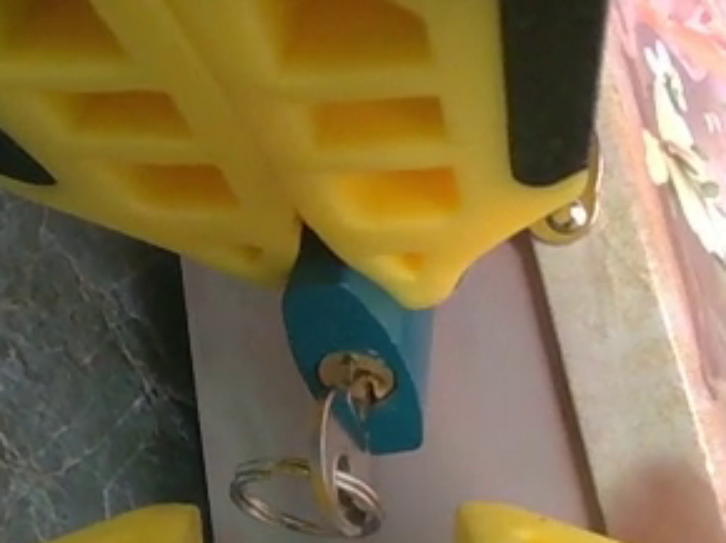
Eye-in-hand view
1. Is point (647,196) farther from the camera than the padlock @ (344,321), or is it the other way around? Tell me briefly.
Seen from the camera, of point (647,196) and the padlock @ (344,321) the further one is point (647,196).
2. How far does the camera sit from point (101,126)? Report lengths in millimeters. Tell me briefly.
Relative to the camera, point (101,126) sits at a depth of 74mm.
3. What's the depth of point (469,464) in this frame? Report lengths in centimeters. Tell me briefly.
Point (469,464) appears at a camera distance of 12.8cm.
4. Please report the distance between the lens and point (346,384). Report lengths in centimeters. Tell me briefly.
The z-distance from the camera to point (346,384) is 10.1cm.
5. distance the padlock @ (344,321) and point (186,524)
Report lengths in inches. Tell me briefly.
Measured in 3D, the distance from the padlock @ (344,321) to point (186,524) is 0.9in.
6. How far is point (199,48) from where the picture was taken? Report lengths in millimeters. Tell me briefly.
Looking through the camera, point (199,48) is about 61mm away.
